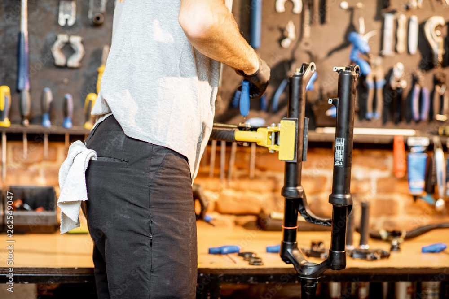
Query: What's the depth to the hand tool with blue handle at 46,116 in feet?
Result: The scene depth at the hand tool with blue handle at 46,116 is 7.1 feet.
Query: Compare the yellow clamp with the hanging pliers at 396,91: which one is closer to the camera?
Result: Looking at the yellow clamp and the hanging pliers at 396,91, the camera sits closer to the yellow clamp.
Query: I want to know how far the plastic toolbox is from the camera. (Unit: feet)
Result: The plastic toolbox lies at roughly 7.1 feet from the camera.
